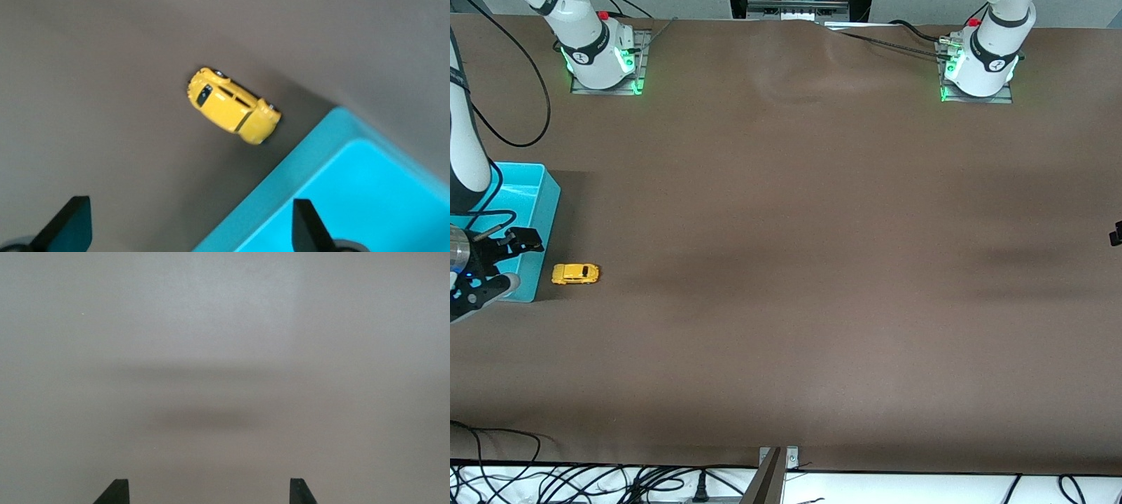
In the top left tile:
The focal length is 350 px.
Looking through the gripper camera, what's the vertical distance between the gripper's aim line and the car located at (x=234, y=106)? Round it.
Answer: Up by 1 cm.
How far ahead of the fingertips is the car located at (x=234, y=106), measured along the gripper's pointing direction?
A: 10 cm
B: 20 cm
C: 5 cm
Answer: B
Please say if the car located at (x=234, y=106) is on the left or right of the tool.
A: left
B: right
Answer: B
